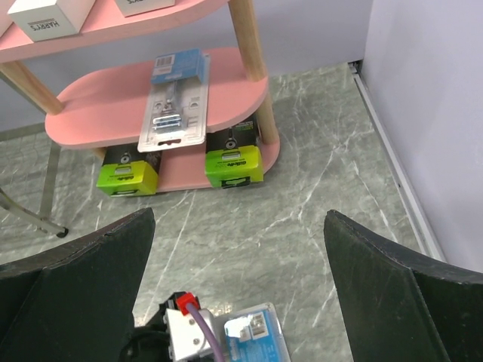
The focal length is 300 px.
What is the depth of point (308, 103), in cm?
67.4
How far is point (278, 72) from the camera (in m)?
0.737
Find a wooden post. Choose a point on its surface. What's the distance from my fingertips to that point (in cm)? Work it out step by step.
Where the fingertips would meet: at (236, 216), depth ~ 14.9 cm
Wooden post: at (17, 73), depth ~ 44.6 cm
Ahead = object depth - fingertip depth = 44.6 - 14.9 = 29.7 cm
Right of the fingertips ~ -34.4 cm
Down from the fingertips ~ -18.0 cm
Total distance = sqrt(ahead**2 + right**2 + down**2) = sqrt(29.7**2 + (-34.4)**2 + (-18.0)**2) = 48.9 cm
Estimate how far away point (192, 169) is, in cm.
60.8
